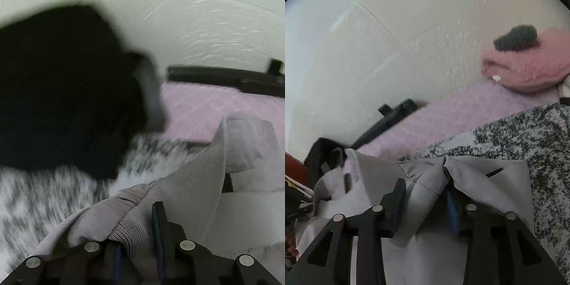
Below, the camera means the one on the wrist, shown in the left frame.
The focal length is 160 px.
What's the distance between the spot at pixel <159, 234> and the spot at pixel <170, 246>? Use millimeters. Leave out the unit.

10

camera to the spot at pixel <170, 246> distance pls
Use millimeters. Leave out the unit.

65

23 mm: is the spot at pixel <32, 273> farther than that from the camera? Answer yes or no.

Yes.

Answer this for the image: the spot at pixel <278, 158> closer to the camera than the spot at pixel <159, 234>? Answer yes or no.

No.

